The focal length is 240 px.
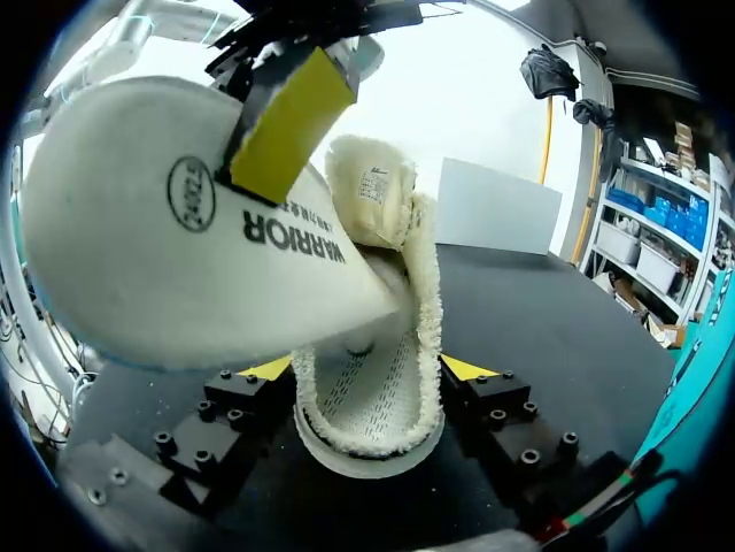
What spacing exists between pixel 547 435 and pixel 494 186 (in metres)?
0.384

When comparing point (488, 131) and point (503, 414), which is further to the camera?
point (488, 131)

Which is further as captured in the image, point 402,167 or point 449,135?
point 449,135

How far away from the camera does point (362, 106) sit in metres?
1.191

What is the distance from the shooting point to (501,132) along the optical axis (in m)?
1.282

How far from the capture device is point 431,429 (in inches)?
2.97

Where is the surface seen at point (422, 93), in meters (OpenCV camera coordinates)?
(0.327, -1.116, 1.169)

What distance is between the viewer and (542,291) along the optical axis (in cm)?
26.7

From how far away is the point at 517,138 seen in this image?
4.236 ft

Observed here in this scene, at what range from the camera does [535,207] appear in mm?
366

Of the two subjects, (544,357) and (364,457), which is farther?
(544,357)

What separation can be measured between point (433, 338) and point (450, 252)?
0.271 m

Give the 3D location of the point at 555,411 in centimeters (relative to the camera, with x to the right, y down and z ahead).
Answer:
(12.8, 9.4, 10.8)

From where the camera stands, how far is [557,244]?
5.399 feet

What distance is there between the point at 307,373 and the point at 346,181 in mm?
121

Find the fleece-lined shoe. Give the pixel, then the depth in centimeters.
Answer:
(372, 404), 10.3 centimeters

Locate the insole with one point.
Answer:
(173,266)

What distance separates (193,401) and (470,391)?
14.6 centimetres

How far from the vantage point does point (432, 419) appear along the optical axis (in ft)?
0.256
